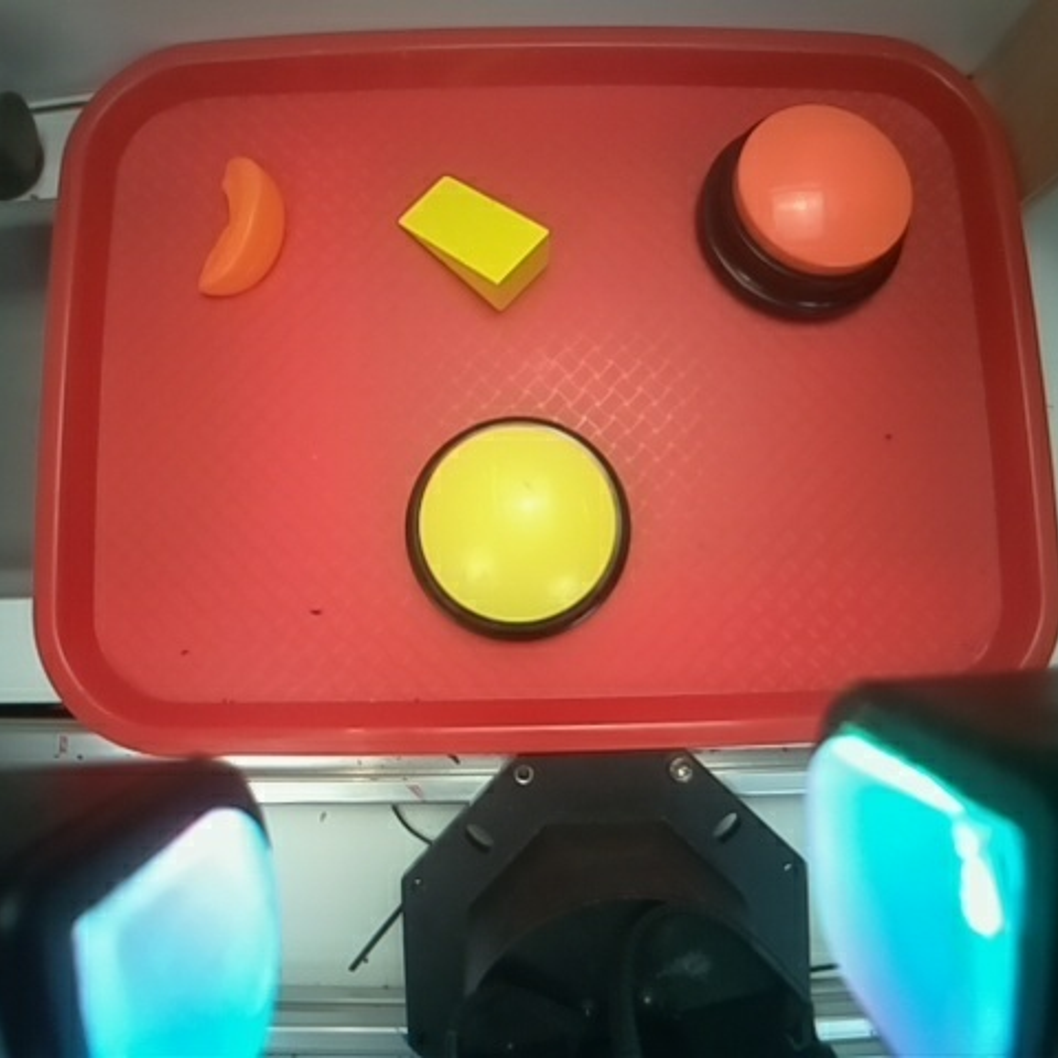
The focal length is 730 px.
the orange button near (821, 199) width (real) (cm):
7.0
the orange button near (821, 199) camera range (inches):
10.5
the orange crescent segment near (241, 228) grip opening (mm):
23
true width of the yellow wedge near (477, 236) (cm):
3.3
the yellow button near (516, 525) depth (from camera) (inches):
10.1
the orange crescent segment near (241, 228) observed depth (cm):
28.4
